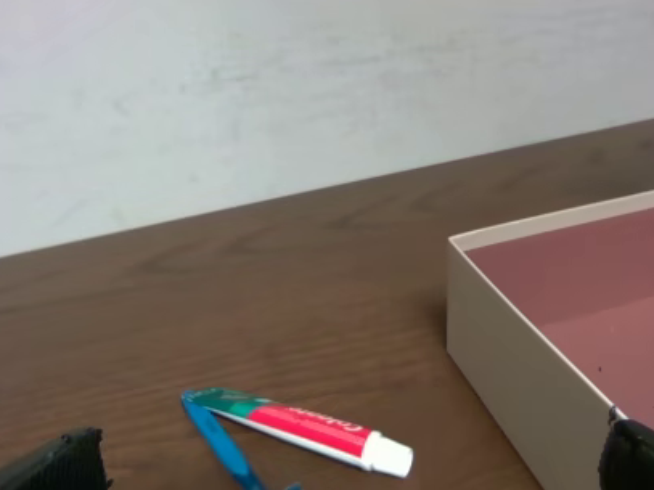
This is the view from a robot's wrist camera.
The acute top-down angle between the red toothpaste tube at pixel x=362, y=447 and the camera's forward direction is 58°.
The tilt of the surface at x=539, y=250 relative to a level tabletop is 89°.
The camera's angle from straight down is 61°.
